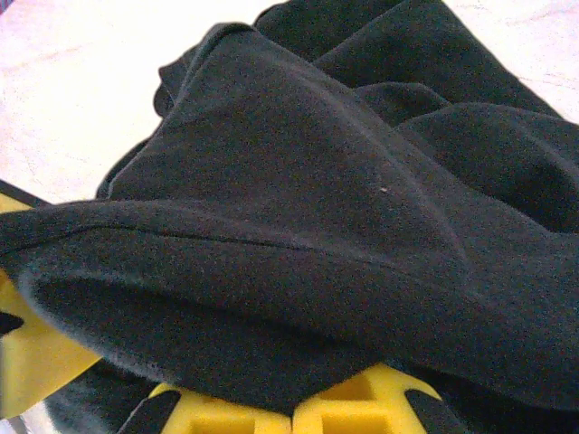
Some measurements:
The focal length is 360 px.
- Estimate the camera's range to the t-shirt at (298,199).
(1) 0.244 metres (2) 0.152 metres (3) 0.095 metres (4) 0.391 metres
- (3) 0.095 metres
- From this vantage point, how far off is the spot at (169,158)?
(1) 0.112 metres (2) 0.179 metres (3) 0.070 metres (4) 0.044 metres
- (1) 0.112 metres
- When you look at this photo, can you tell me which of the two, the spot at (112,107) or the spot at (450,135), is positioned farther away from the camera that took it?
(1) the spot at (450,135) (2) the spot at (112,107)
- (2) the spot at (112,107)
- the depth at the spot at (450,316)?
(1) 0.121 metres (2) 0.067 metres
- (2) 0.067 metres
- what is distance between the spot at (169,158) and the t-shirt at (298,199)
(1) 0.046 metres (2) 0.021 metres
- (1) 0.046 metres
